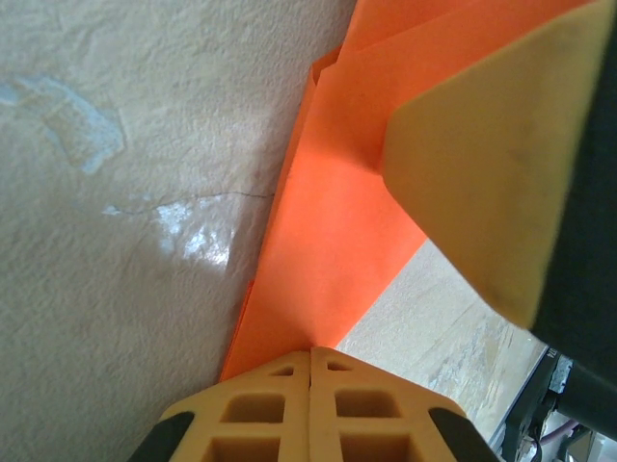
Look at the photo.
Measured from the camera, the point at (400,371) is 13.6 cm away.
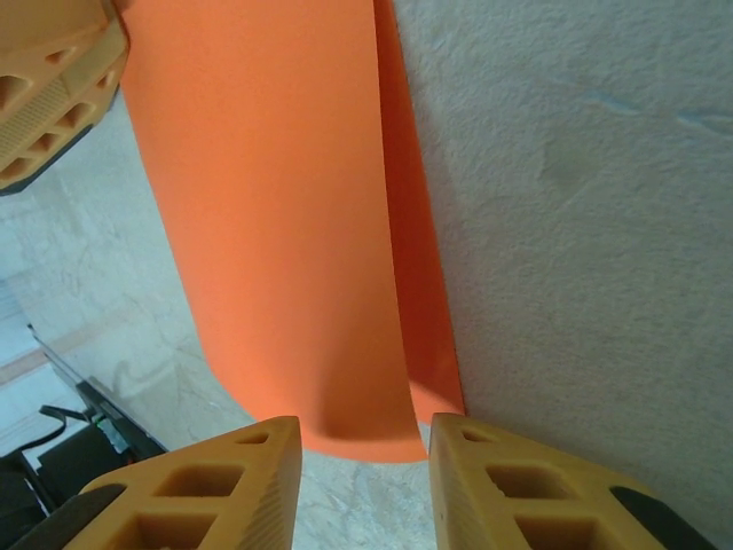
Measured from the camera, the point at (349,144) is 8.1 cm away.
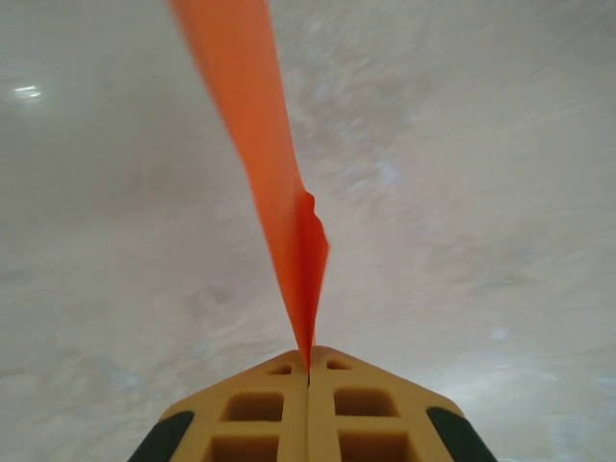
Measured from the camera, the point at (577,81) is 26.6 cm away.
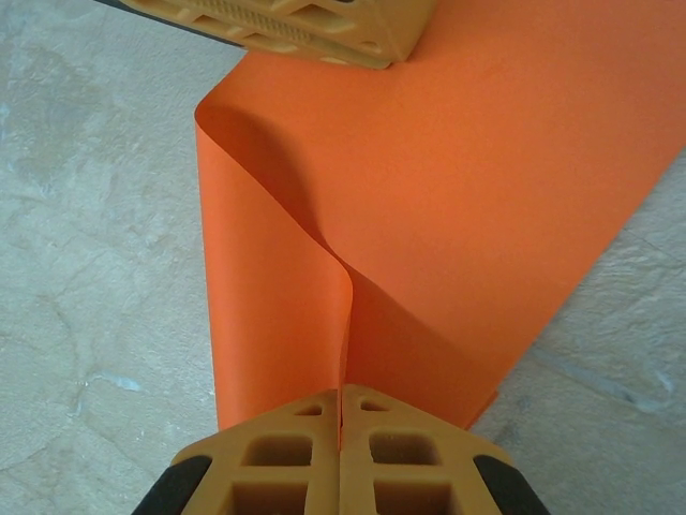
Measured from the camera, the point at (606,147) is 8.1 cm away.
